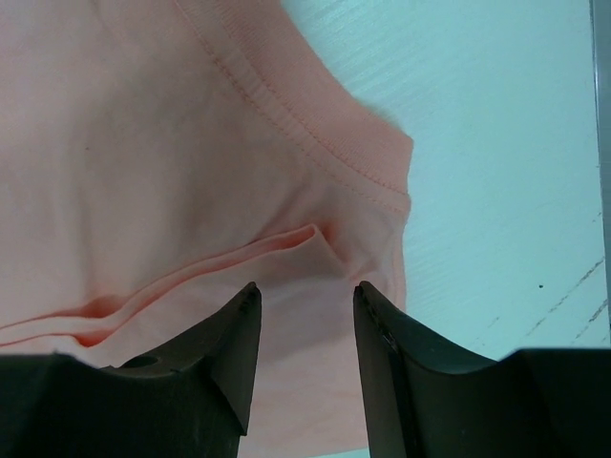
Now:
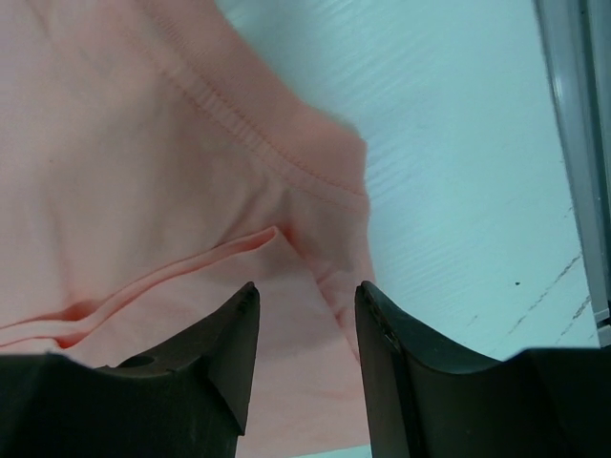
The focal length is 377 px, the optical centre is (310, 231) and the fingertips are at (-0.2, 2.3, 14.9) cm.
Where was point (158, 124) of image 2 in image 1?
[204, 114]
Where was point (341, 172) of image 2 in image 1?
[386, 170]
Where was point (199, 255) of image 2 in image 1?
[231, 252]
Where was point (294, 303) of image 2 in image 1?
[324, 303]
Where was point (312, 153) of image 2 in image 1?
[359, 149]
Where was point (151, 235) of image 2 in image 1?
[183, 229]
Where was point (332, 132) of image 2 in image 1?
[380, 128]
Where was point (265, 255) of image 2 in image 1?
[301, 253]
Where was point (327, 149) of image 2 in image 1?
[374, 146]
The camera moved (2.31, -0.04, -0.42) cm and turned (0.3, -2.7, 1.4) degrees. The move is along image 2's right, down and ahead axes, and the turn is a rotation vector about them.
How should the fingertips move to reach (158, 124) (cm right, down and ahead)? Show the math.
Match in image 1: (204, 114)
Lens distortion: small
Without the rotation = (204, 114) rotated by (-0.3, 2.7, -1.4) degrees = (220, 120)
Disparity in x = 220 - 158 = 62 px
Pixels from centre = 220 - 310 = -90 px
Depth = (focal length · move right - pixels from centre · move ahead) / disparity = (377 · 2.31 - (-90) · (-0.42)) / 62 = (870.87 - 37.8) / 62 = 833.07 / 62 = 13.4 cm
Right of the camera = (x - centre x) · depth / focal length = (158 - 310) · 13.4 / 377 = -5.4 cm
Down from the camera = (y - centre y) · depth / focal length = (124 - 231) · 13.4 / 377 = -3.8 cm
Offset = (right, down, depth) - fingertips = (-5.4, -3.8, 13.4) - (-0.2, 2.3, 14.9) = (-5.2, -6.1, -1.5) cm
If I closed now, would that point be between the fingertips? no
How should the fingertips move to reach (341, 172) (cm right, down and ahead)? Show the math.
Match in image 1: (386, 170)
Lens distortion: small
Without the rotation = (386, 170) rotated by (-0.3, 2.7, -1.4) degrees = (403, 169)
Disparity in x = 403 - 341 = 62 px
Pixels from centre = 403 - 310 = 93 px
Depth = (focal length · move right - pixels from centre · move ahead) / disparity = (377 · 2.31 - 93 · (-0.42)) / 62 = (870.87 - (-39.06)) / 62 = 909.93 / 62 = 14.7 cm
Right of the camera = (x - centre x) · depth / focal length = (341 - 310) · 14.7 / 377 = 1.2 cm
Down from the camera = (y - centre y) · depth / focal length = (172 - 231) · 14.7 / 377 = -2.3 cm
Offset = (right, down, depth) - fingertips = (1.2, -2.3, 14.7) - (-0.2, 2.3, 14.9) = (1.4, -4.6, -0.2) cm
If I closed now, would that point be between the fingertips? no
